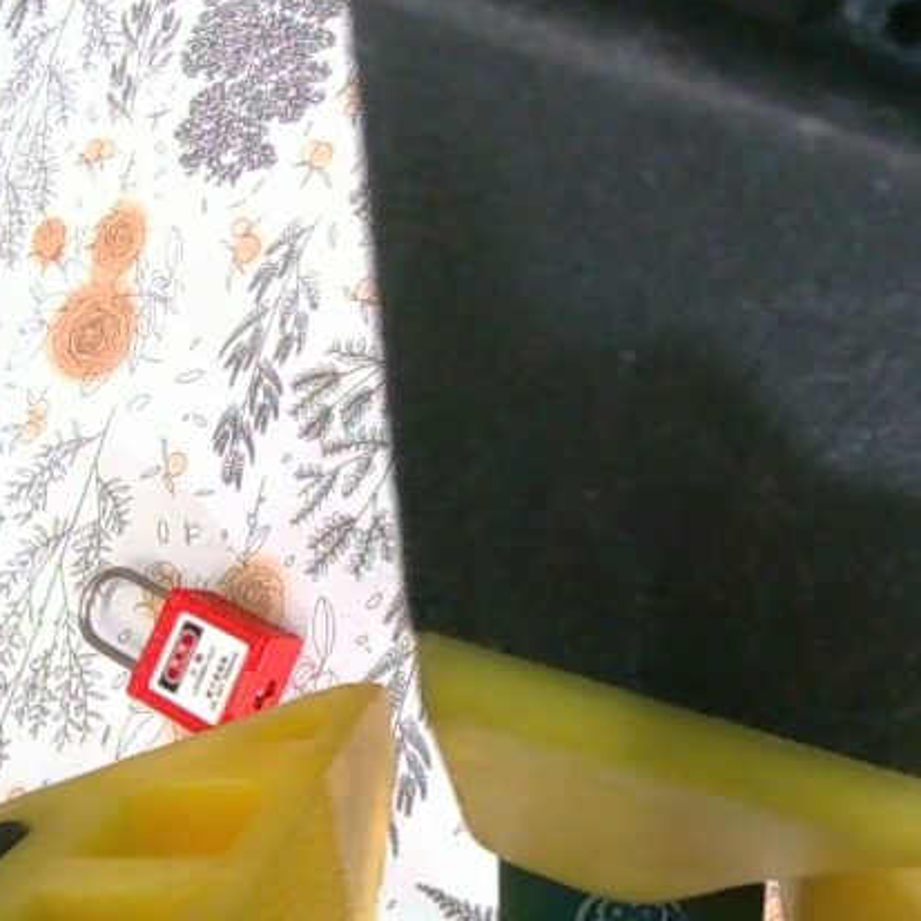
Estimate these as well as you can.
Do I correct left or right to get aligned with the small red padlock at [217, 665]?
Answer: left
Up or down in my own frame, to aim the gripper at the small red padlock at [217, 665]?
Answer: down
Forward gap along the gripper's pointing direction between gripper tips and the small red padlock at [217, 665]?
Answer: around 146 millimeters
